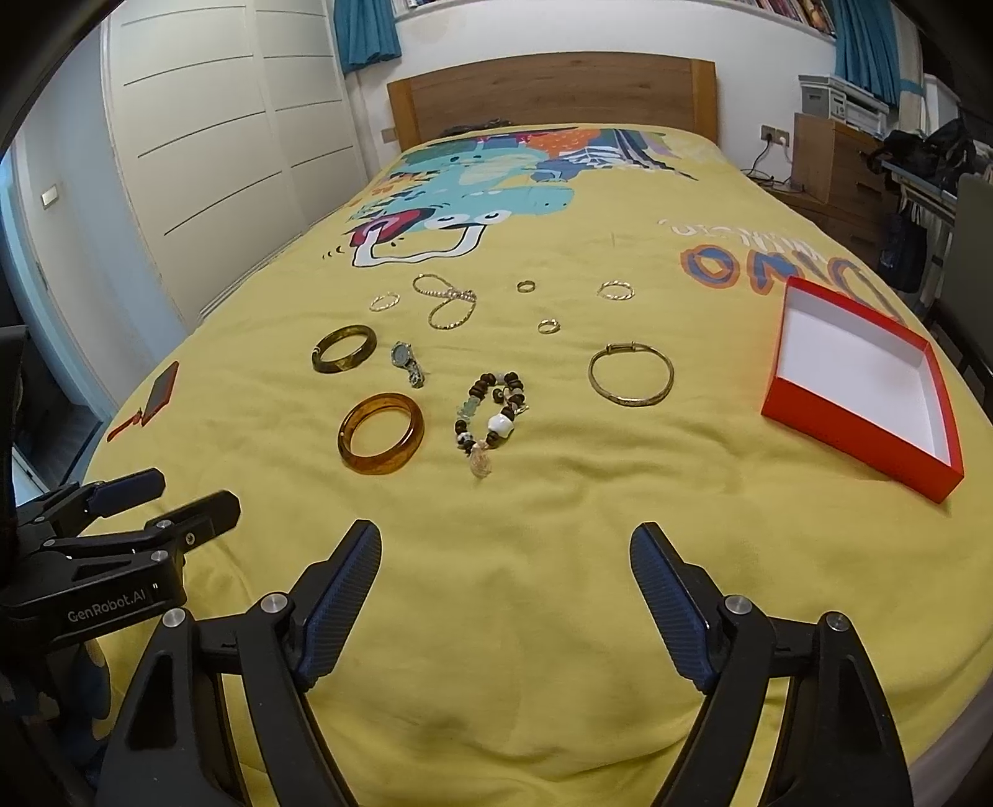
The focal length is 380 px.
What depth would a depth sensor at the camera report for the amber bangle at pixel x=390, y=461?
26.8 cm.
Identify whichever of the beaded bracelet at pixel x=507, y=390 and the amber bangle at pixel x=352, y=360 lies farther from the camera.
The amber bangle.
